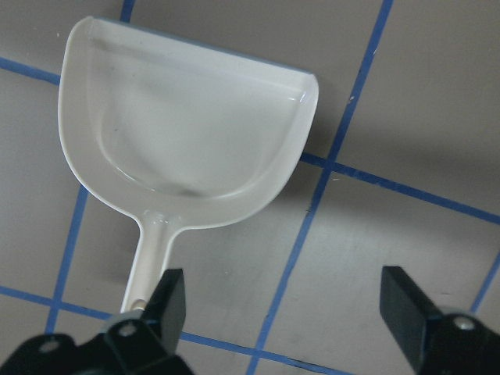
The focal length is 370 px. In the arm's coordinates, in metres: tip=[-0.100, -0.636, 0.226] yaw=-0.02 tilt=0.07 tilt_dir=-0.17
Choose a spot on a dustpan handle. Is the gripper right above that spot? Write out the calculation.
Dustpan handle: at (158, 232)
Spot straight below the gripper: (256, 175)
Offset right in the image ≈ -0.092 m
Offset up in the image ≈ -0.039 m
Image right, in the arm's axes = (cos(yaw), sin(yaw)) = (cos(-0.02), sin(-0.02)) = (1.000, -0.020)
Image up, in the arm's axes = (-sin(yaw), cos(yaw)) = (0.020, 1.000)
Move = offset right · image right + offset up · image up = -0.092 · (1.000, -0.020) + (-0.039) · (0.020, 1.000) = (-0.093, -0.037) m
Target = tip + move = (-0.100, -0.636) + (-0.093, -0.037) = (-0.193, -0.673) m
Length of the move = √((-0.093)² + (-0.037)²) = 0.100 m
Lined up (within 0.02 m)? 0.100 ≥ 0.02, so no
